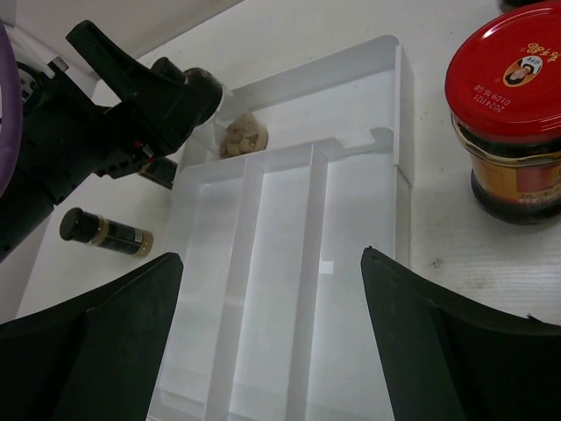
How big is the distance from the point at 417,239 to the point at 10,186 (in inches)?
11.34

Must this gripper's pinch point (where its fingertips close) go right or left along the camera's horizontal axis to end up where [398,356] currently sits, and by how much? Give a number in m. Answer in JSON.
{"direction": "right", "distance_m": 0.040}

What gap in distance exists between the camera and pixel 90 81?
2.764 feet

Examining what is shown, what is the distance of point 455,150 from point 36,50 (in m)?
0.891

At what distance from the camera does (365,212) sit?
12.06 inches

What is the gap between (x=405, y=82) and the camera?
301 millimetres

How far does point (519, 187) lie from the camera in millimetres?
188

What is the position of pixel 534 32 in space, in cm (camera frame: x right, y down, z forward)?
(10.8, -7.8, 14.6)

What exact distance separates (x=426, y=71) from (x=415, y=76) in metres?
0.011

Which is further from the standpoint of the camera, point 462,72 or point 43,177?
point 43,177

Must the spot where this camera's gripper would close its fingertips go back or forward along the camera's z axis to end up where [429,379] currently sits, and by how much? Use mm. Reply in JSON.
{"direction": "back", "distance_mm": 67}

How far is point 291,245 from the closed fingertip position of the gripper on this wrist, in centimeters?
19.1

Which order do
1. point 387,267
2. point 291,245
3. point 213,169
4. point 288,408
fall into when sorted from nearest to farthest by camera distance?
point 387,267 → point 288,408 → point 291,245 → point 213,169

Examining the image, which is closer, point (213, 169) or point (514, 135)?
point (514, 135)

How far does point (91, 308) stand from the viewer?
86mm

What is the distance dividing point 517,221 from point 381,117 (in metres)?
0.154

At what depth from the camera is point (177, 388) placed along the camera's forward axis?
0.360m

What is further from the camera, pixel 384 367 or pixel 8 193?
pixel 8 193

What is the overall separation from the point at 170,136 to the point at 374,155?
0.590ft

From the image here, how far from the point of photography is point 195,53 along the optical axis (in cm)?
57.8

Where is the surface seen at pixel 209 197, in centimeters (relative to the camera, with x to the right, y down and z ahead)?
(-8.9, -2.0, 42.9)

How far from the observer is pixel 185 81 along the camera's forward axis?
326mm

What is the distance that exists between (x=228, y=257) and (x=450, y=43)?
0.306 metres

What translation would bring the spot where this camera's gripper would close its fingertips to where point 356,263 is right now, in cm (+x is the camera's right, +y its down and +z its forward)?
(6.9, 2.4, 14.7)

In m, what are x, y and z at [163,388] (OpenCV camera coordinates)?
(-0.129, 0.190, 0.371)

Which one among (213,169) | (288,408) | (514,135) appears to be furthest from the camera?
(213,169)

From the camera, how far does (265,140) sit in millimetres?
402
